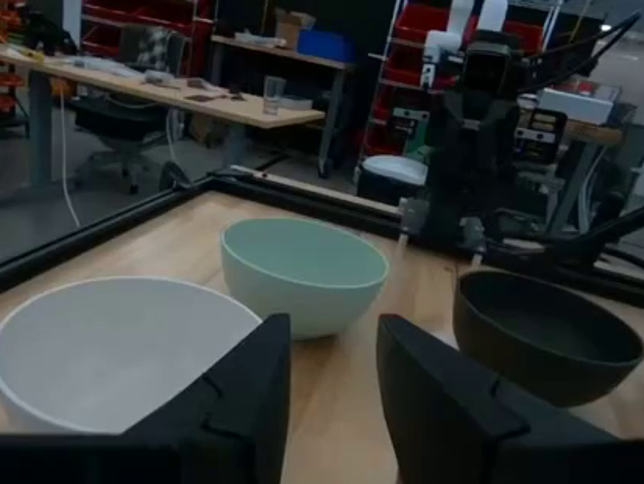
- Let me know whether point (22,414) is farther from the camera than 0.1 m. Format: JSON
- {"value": true}
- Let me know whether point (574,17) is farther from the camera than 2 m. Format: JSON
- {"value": true}
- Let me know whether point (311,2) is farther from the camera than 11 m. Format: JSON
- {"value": false}
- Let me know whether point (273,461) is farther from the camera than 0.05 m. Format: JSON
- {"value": true}
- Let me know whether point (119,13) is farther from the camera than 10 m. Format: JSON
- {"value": false}
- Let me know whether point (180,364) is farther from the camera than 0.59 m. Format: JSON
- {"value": false}
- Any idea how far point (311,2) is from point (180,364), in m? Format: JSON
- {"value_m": 4.59}
